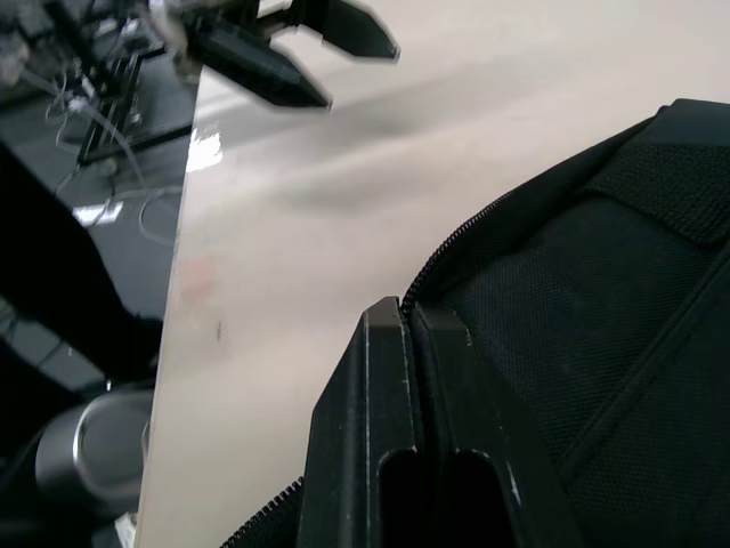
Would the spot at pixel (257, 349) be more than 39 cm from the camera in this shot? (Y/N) N
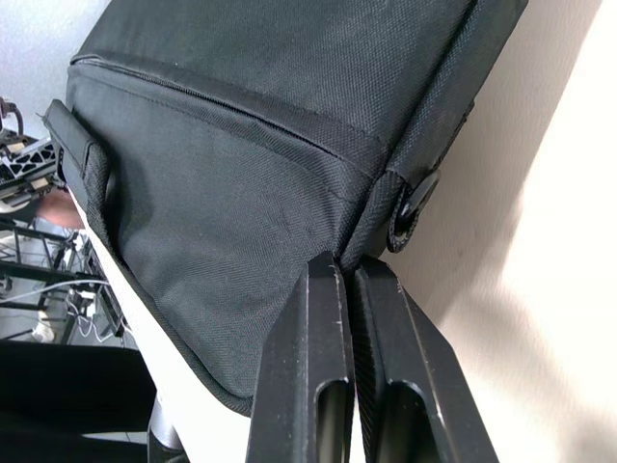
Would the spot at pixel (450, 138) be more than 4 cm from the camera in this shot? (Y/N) Y
